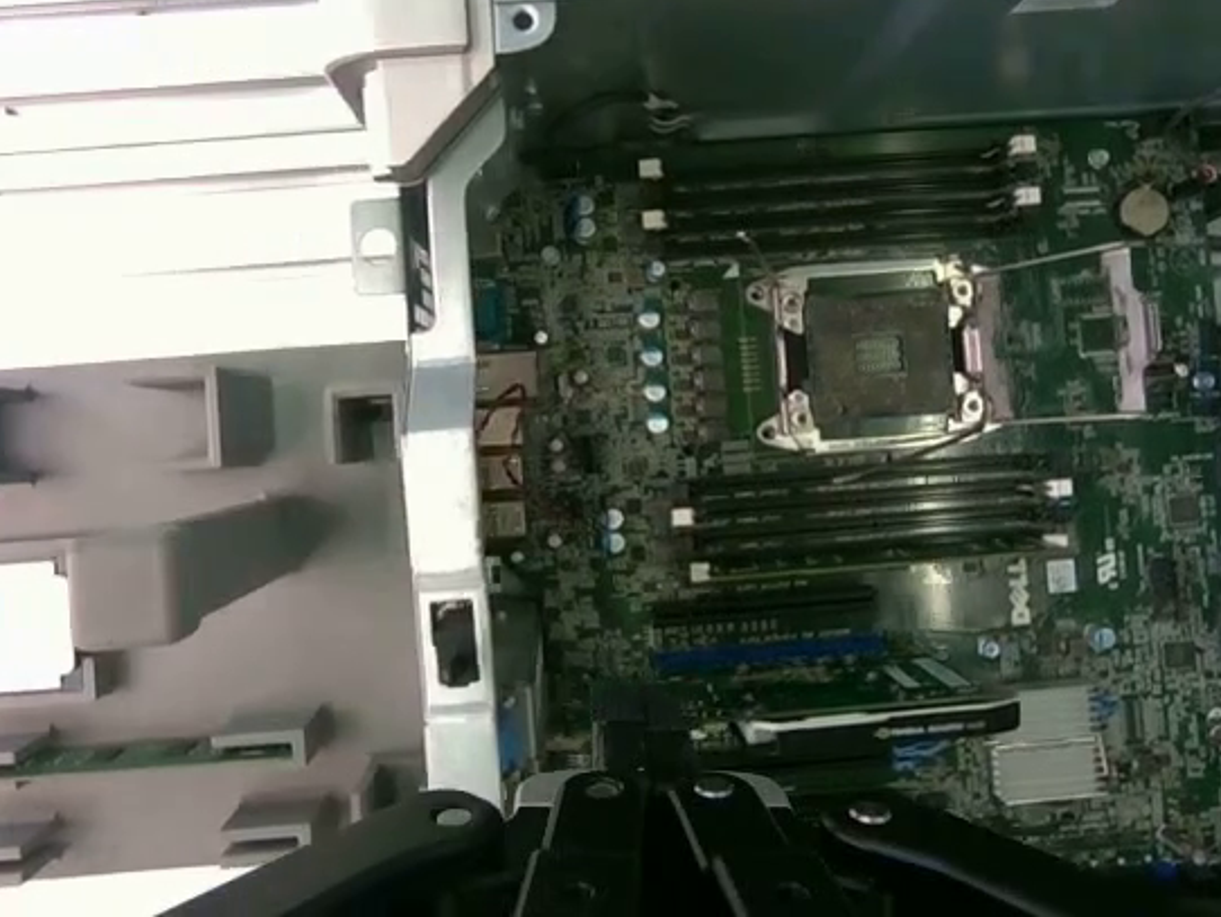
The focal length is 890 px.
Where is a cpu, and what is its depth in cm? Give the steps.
Location: (19, 631)
Edges: (14, 564), (19, 692)
Size in the image = sqrt((19 - 14)**2 + (692 - 564)**2) = 128 px
Actual size ~ 5.1 cm
Distance from the camera = focal length * actual size / size in the image = 890 * 5.1 / 128 = 35.5 cm
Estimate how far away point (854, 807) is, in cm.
11.0
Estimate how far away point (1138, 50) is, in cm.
29.7
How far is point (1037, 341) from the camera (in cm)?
36.3
